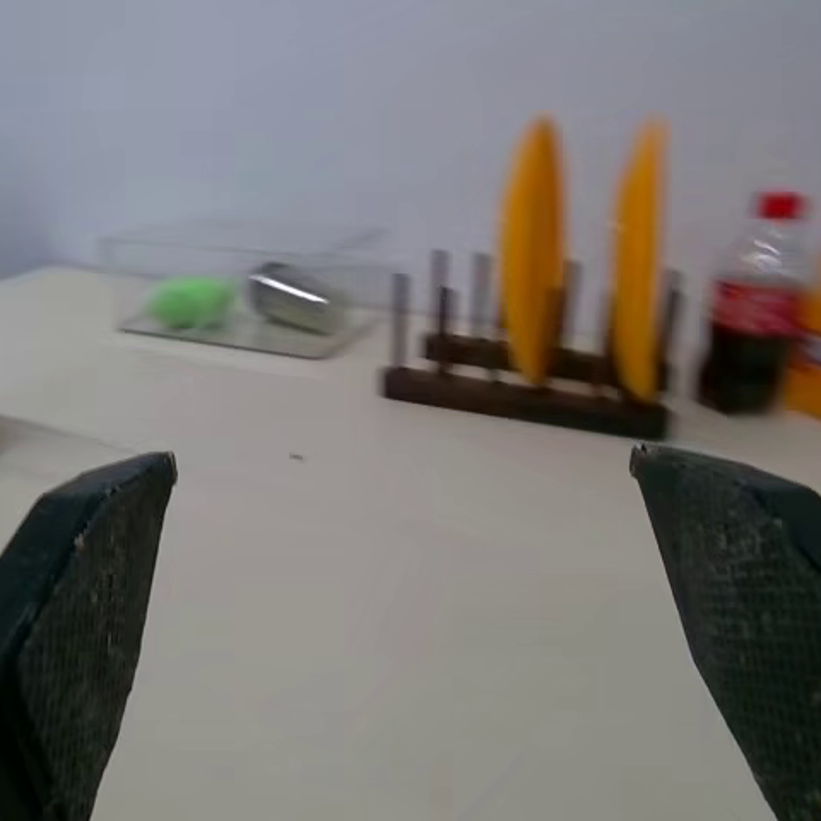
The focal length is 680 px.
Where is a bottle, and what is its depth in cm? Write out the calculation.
Position in the image: (763, 272)
Edges: (737, 413), (775, 192)
Span in the image = sqrt((775 - 737)**2 + (413 - 192)**2) = 224 px
Physical span ~ 15.3 cm
Depth = focal length * physical span / span in the image = 680 * 15.3 / 224 = 46.4 cm
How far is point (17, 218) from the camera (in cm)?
91.1
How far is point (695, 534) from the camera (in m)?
0.086
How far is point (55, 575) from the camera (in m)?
0.065
